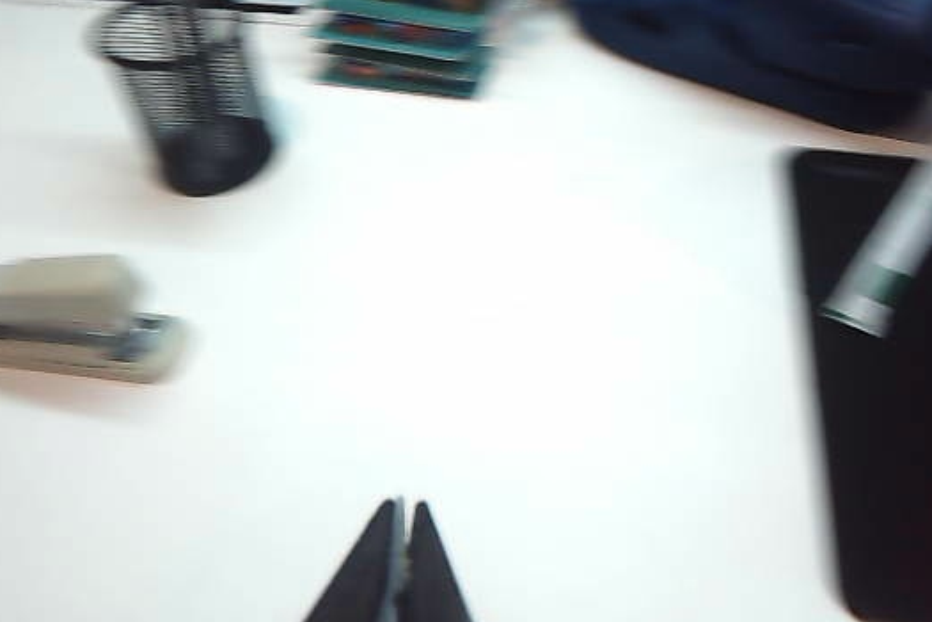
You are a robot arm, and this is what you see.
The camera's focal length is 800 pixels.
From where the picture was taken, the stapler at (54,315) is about 38.8 cm away.
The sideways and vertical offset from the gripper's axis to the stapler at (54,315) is 20.0 cm left and 16.5 cm down.
